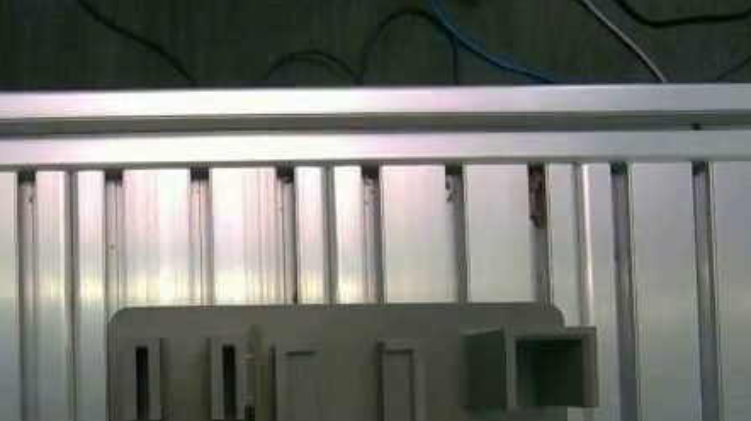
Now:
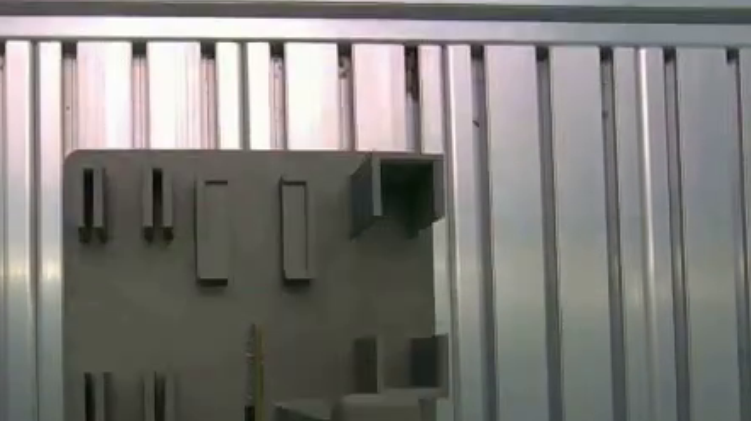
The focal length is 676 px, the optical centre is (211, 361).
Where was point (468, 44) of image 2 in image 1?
[607, 162]
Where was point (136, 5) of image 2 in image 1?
[196, 123]
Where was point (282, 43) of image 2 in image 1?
[377, 165]
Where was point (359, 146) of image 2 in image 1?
[472, 291]
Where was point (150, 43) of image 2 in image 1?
[213, 168]
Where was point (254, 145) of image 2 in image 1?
[342, 289]
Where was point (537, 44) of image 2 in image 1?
[694, 160]
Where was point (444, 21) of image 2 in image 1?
[575, 132]
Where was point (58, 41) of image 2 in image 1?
[100, 169]
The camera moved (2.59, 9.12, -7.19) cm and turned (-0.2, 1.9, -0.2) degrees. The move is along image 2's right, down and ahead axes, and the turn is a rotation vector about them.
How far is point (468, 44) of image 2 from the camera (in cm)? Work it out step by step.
Match in image 1: (607, 162)
Lens distortion: small
With the camera's turn undone = (607, 162) rotated by (0.2, -1.9, 0.2) degrees = (579, 164)
Disparity in y = 164 − 44 = 120 px
Pixels from centre = 164 − 361 = -197 px
Depth = (focal length × move down − pixels from centre × move ahead) ÷ disparity = (676 × 9.12 − (-197) × (-7.19)) ÷ 120 = (6165.12 − 1416.43) ÷ 120 = 4748.69 ÷ 120 = 39.6 cm
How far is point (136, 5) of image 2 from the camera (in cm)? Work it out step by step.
Match in image 1: (196, 123)
Lens distortion: small
With the camera's turn undone = (196, 123) rotated by (0.2, -1.9, 0.2) degrees = (174, 120)
Disparity in y = 120 − 5 = 115 px
Pixels from centre = 120 − 361 = -241 px
Depth = (focal length × move down − pixels from centre × move ahead) ÷ disparity = (676 × 9.12 − (-241) × (-7.19)) ÷ 115 = (6165.12 − 1732.79) ÷ 115 = 4432.33 ÷ 115 = 38.5 cm
